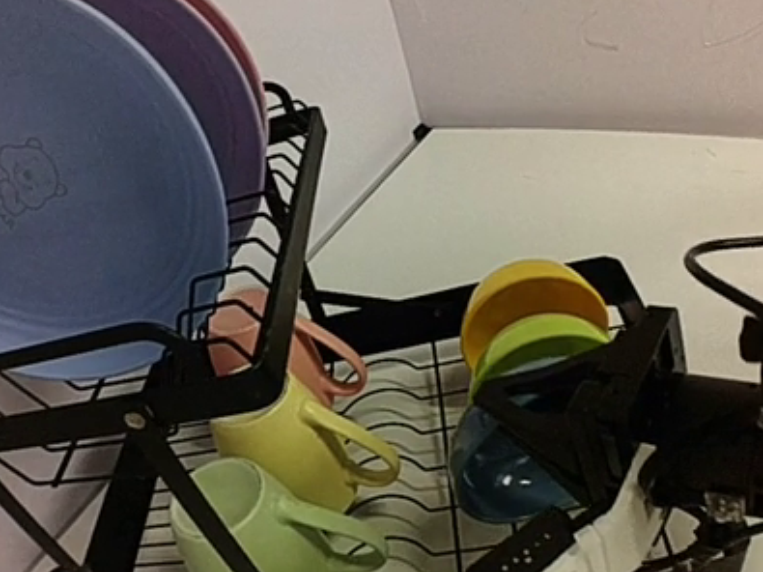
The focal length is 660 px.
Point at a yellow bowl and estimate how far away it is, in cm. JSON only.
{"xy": [536, 286], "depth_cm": 44.5}
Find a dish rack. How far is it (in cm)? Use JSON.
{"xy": [37, 441], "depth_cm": 23.6}
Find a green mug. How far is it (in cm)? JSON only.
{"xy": [282, 530], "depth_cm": 33.1}
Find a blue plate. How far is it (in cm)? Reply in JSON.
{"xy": [20, 190], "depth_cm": 25.9}
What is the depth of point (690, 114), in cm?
80.3
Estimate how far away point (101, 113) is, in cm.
23.3
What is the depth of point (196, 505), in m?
0.260
